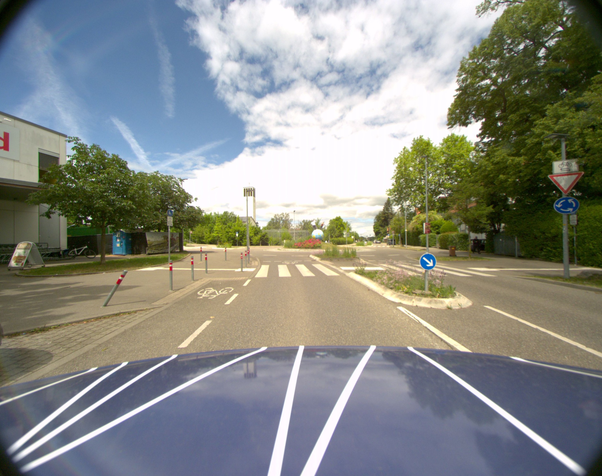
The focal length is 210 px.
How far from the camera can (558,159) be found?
11804mm

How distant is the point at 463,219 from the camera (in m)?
16.0

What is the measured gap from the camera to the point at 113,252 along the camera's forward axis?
60.7ft

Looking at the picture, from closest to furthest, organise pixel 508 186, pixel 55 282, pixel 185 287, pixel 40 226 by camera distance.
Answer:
pixel 185 287 → pixel 55 282 → pixel 508 186 → pixel 40 226

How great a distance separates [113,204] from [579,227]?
24.7 metres

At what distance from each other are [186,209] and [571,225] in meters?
30.0

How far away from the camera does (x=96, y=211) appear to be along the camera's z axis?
10594mm

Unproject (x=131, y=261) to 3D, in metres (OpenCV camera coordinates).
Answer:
(-11.76, 1.43, 14.60)

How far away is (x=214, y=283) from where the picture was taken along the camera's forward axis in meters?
8.24

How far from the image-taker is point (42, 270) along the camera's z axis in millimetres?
10833

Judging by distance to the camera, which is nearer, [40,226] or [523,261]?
[523,261]

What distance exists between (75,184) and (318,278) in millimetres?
12744

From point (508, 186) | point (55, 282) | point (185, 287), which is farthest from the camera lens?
point (508, 186)

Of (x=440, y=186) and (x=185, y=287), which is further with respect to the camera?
(x=440, y=186)

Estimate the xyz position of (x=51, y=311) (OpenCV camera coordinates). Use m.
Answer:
(-5.89, 1.67, 4.97)

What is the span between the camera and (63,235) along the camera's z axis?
17.6m

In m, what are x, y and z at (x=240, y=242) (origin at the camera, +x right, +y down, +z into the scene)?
(-14.06, 0.50, 48.27)

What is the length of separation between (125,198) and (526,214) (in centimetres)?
2632

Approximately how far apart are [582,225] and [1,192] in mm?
32225

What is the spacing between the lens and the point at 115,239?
1842cm

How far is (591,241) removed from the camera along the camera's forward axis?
10917 mm

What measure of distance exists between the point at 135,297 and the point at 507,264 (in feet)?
63.1
